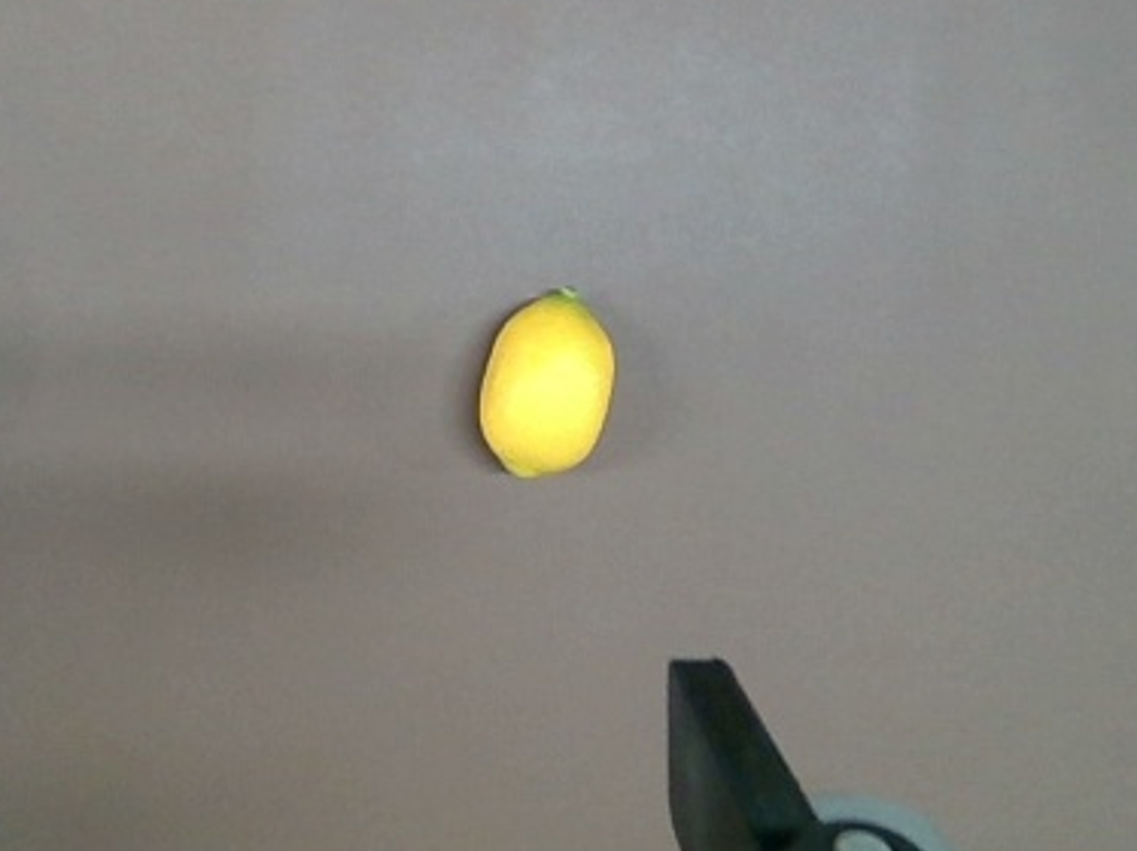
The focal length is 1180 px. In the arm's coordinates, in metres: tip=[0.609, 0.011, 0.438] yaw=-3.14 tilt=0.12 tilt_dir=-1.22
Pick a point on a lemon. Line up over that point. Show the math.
Lemon: pixel (548, 381)
Where the gripper would land: (409, 365)
Gap right in the image ~ 0.065 m
Gap up in the image ~ -0.003 m
Image right, in the arm's axes = (cos(yaw), sin(yaw)) = (cos(-3.14), sin(-3.14)) = (-1.000, -0.002)
Image up, in the arm's axes = (-sin(yaw), cos(yaw)) = (0.002, -1.000)
Move = gap right * image right + gap up * image up = 0.065 * (-1.000, -0.002) + (-0.003) * (0.002, -1.000) = (-0.065, 0.003) m
New position = tip + move = (0.609, 0.011) + (-0.065, 0.003) = (0.544, 0.014) m
Distance to move = sqrt((-0.065)**2 + 0.003**2) = 0.065 m
Lined up before the move (within 0.02 m)? 0.065 >= 0.02, so no
